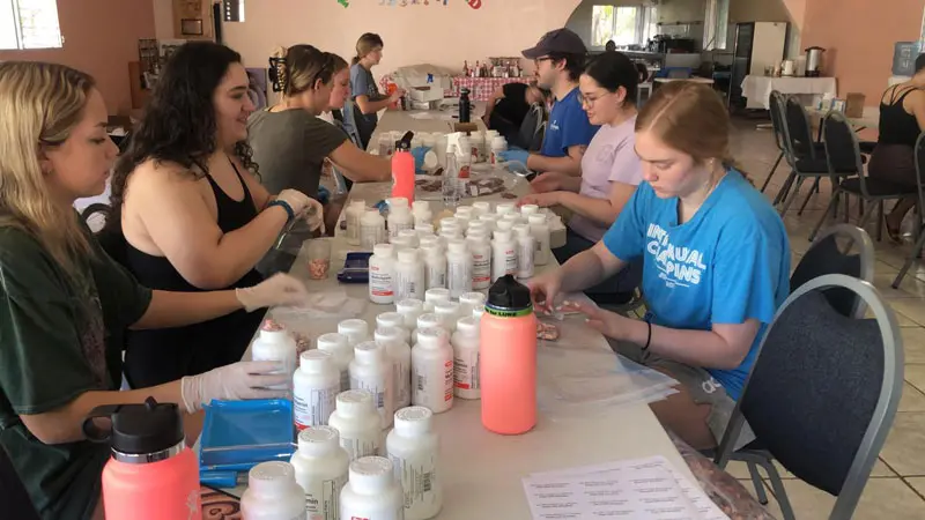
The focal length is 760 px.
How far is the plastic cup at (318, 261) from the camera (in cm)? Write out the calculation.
Edges: (319, 237), (318, 279)
Real span ~ 11.0 cm
Apparent span = sqrt((319 - 318)**2 + (279 - 237)**2) = 42 px
Depth = focal length * real span / apparent span = 760 * 11.0 / 42 = 199.0 cm
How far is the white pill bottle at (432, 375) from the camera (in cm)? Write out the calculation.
Edges: (433, 327), (433, 412)
Real span ~ 13.9 cm
Apparent span = 412 - 327 = 85 px
Depth = focal length * real span / apparent span = 760 * 13.9 / 85 = 124.3 cm
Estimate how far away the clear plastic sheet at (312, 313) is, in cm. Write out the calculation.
Edges: (269, 315), (367, 301)
Real span ~ 22.1 cm
Apparent span = sqrt((367 - 269)**2 + (315 - 301)**2) = 99 px
Depth = focal length * real span / apparent span = 760 * 22.1 / 99 = 169.7 cm
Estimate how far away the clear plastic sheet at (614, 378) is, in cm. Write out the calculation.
Edges: (537, 382), (678, 382)
Real span ~ 26.2 cm
Apparent span = 678 - 537 = 141 px
Depth = focal length * real span / apparent span = 760 * 26.2 / 141 = 141.2 cm
